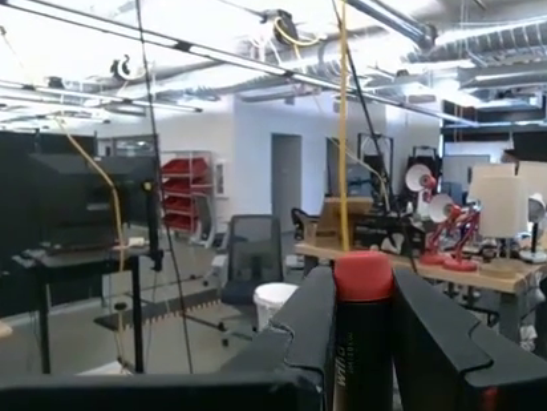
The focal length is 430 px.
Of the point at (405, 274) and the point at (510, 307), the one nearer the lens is the point at (405, 274).
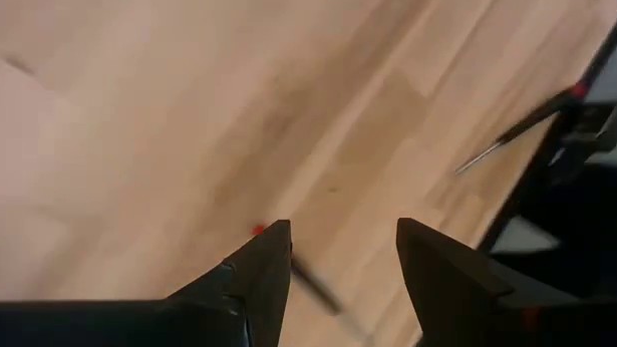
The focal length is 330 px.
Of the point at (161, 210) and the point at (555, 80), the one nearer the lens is the point at (161, 210).
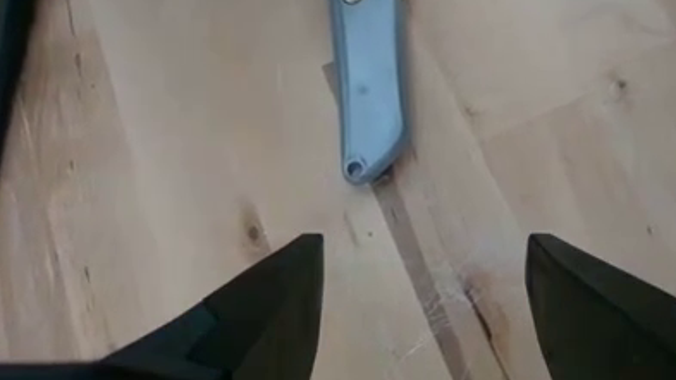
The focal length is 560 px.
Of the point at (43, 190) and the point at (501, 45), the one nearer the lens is the point at (501, 45).
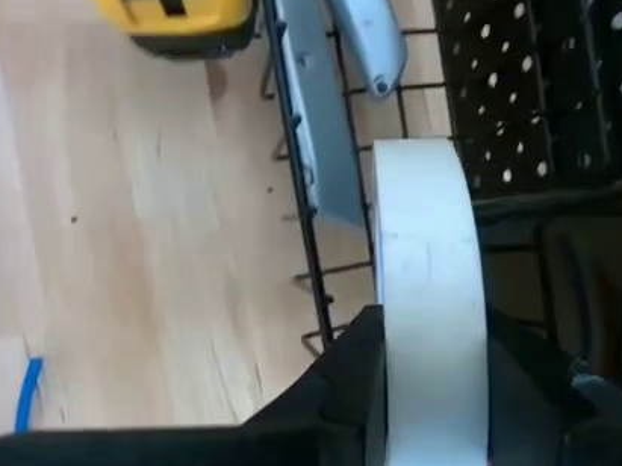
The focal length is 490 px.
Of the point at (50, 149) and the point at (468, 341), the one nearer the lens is the point at (468, 341).
